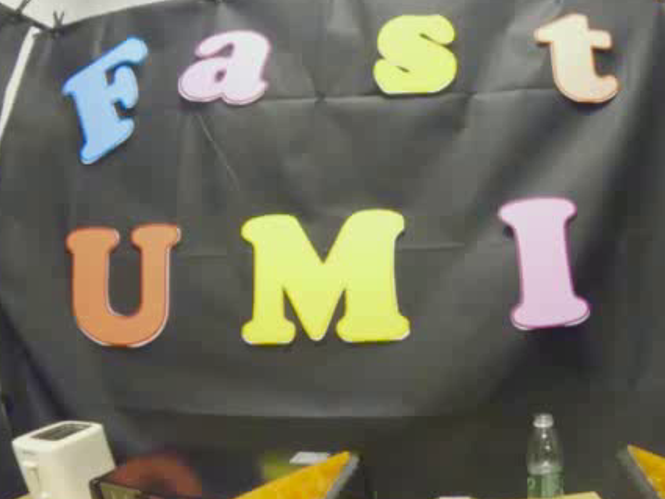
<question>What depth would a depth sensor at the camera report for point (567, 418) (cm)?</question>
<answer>86.0 cm</answer>
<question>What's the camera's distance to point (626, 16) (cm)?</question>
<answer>112.4 cm</answer>
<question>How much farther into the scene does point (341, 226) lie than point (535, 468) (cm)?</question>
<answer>39.6 cm</answer>
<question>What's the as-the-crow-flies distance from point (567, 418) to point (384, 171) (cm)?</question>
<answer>70.9 cm</answer>
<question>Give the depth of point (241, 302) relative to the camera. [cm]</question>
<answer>104.3 cm</answer>
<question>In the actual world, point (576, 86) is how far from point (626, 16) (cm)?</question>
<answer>39.8 cm</answer>
